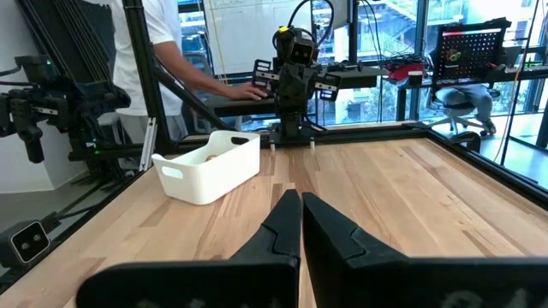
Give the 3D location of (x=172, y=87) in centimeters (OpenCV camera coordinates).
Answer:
(-27.7, -17.1, 71.6)

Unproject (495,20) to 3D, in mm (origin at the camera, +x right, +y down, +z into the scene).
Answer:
(1536, -947, 1958)

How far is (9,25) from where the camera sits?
2.249m

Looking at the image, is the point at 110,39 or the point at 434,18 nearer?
the point at 110,39

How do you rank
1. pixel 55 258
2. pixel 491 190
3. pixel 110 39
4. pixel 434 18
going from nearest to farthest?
pixel 55 258, pixel 491 190, pixel 110 39, pixel 434 18

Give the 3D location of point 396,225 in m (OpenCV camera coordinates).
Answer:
(0.170, 0.104, 0.400)

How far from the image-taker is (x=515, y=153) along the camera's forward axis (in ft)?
8.669

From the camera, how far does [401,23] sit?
3.384m

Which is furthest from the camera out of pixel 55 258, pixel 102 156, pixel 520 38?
pixel 520 38

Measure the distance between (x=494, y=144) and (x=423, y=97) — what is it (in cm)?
89.4

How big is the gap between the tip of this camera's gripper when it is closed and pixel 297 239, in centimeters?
4.3

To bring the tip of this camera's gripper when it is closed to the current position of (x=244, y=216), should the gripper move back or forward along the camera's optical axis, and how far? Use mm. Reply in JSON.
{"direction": "forward", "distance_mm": 347}

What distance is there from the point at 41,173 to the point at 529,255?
331.8 centimetres

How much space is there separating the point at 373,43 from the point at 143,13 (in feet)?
10.566

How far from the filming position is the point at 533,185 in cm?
44.6

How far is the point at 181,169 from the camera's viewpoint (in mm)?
489

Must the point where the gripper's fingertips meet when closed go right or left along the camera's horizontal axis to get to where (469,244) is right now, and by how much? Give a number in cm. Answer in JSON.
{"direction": "right", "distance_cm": 23.2}

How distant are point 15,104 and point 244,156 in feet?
1.678

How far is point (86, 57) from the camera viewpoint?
8.542 ft

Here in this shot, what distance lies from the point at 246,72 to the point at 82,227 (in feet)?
9.838

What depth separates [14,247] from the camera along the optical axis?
35.0 cm

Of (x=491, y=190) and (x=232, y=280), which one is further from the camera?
(x=491, y=190)

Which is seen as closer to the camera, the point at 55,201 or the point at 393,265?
the point at 393,265

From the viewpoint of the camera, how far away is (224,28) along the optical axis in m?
3.080

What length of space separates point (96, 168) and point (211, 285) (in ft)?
11.196

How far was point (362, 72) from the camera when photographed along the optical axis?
113.9 centimetres

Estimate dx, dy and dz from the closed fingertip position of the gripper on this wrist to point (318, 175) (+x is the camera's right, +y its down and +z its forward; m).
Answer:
(0.070, 0.027, 0.468)
